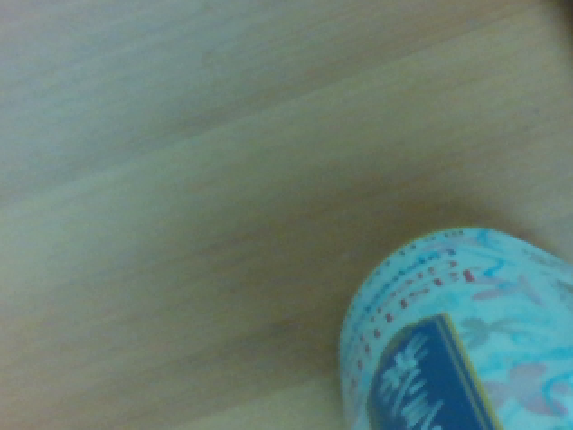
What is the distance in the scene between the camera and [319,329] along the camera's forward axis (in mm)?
233

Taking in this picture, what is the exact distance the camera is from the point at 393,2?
0.220 m

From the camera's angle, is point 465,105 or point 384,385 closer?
point 384,385

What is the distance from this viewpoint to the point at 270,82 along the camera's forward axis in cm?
22.3

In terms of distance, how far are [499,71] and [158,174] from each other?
0.073 metres

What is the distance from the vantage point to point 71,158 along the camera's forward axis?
0.225 meters

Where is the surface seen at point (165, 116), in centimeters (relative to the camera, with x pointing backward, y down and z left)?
(-22.4, -2.0, 2.5)

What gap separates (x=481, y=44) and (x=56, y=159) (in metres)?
0.090

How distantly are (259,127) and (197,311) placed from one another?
0.135 ft

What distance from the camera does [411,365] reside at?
0.529 ft

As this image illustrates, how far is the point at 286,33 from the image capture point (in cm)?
22.1

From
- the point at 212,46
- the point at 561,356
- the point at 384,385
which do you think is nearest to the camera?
the point at 561,356

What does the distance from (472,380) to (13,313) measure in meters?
0.119

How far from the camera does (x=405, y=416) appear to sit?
149 millimetres

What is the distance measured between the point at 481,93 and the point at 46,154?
0.296ft

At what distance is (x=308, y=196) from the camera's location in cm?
22.7

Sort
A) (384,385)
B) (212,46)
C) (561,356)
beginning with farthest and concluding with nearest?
(212,46)
(384,385)
(561,356)

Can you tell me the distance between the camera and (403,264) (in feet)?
0.691

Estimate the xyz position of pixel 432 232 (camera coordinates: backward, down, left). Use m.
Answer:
(-0.230, 0.004, -0.031)

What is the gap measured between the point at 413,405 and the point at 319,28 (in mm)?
96

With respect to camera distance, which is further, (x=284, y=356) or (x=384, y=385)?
(x=284, y=356)

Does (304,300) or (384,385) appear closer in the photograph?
(384,385)

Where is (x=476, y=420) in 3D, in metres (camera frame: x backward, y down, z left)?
(-0.133, 0.025, -0.023)
